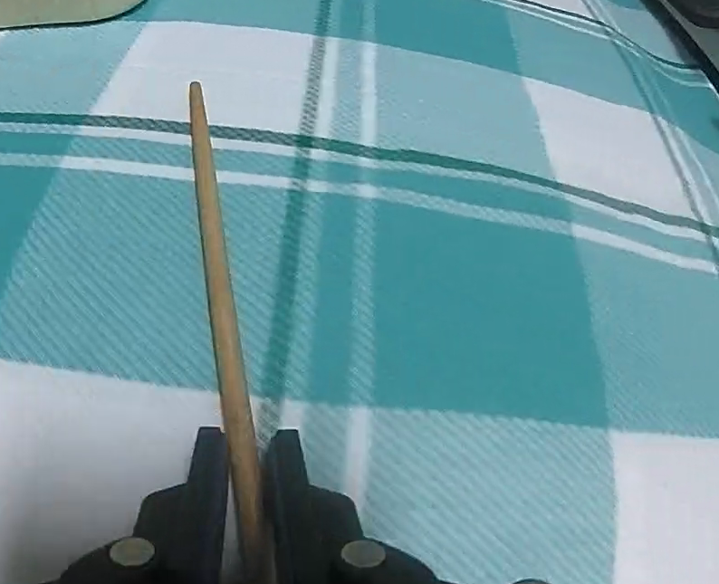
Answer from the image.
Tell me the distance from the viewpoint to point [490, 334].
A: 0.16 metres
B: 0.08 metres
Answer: A: 0.16 metres
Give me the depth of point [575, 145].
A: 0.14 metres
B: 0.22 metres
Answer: B: 0.22 metres
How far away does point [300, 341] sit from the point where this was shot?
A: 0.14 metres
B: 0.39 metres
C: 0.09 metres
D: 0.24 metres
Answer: A: 0.14 metres
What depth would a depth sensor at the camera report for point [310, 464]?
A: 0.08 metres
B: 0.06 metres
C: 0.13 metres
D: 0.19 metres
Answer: C: 0.13 metres
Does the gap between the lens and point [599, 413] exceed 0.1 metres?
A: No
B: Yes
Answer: B: Yes
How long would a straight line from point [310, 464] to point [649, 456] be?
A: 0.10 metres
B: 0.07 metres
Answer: A: 0.10 metres
